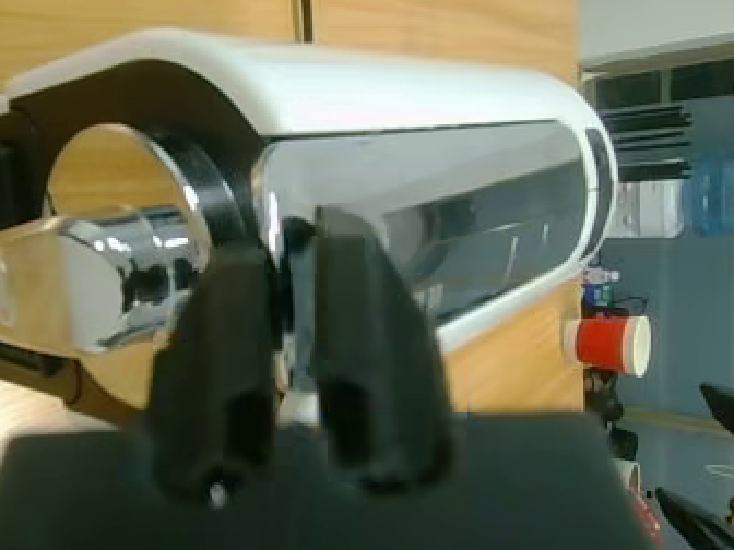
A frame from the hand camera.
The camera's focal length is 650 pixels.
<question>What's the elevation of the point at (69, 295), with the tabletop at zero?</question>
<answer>~17.3 cm.</answer>
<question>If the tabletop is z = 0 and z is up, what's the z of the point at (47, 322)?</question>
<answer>~16.6 cm.</answer>
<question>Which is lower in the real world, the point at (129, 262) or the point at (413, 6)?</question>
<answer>The point at (413, 6).</answer>
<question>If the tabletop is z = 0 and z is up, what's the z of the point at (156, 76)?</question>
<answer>~17.4 cm.</answer>
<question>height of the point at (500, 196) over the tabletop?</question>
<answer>~21.6 cm.</answer>
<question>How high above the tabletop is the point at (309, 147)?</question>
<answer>~20.7 cm.</answer>
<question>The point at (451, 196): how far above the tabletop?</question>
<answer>~21.4 cm.</answer>
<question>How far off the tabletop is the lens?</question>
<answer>~29.0 cm.</answer>
